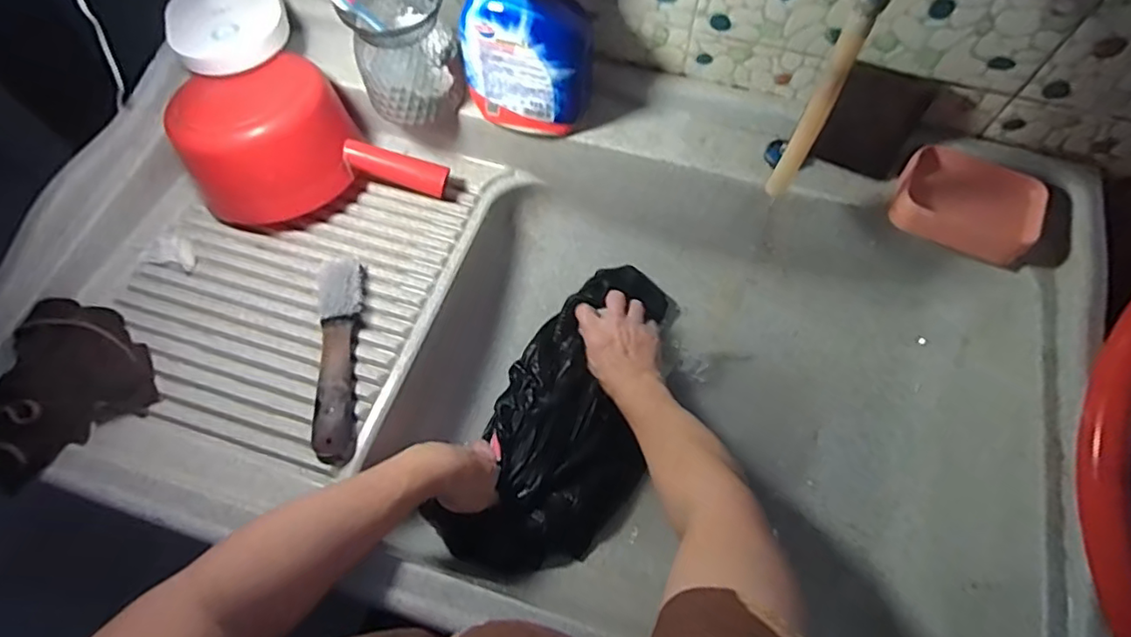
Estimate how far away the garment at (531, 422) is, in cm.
67.3
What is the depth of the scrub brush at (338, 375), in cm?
56.7
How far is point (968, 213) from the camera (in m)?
0.554
